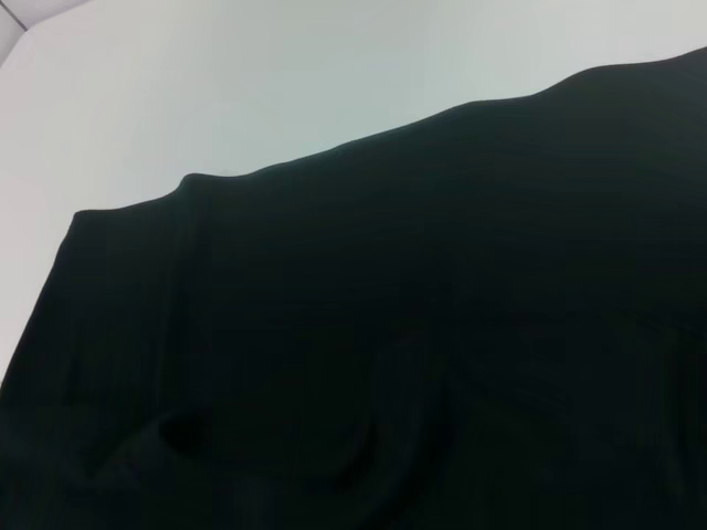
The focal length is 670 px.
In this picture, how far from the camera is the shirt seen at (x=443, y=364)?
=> 0.342 meters.
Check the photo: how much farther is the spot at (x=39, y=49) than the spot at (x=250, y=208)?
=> 0.385 meters.
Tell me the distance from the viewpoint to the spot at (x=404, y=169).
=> 0.437 meters.
